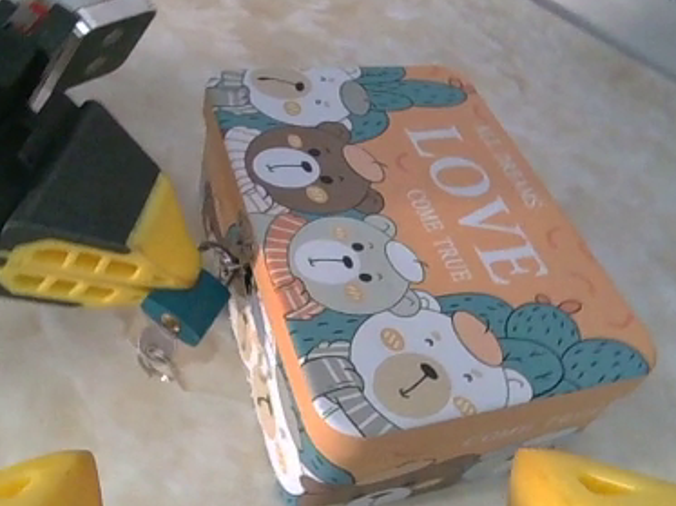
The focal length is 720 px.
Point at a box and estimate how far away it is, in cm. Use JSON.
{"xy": [432, 325], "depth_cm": 23.6}
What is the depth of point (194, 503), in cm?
25.4
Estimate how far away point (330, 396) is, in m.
0.212
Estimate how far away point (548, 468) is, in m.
0.083
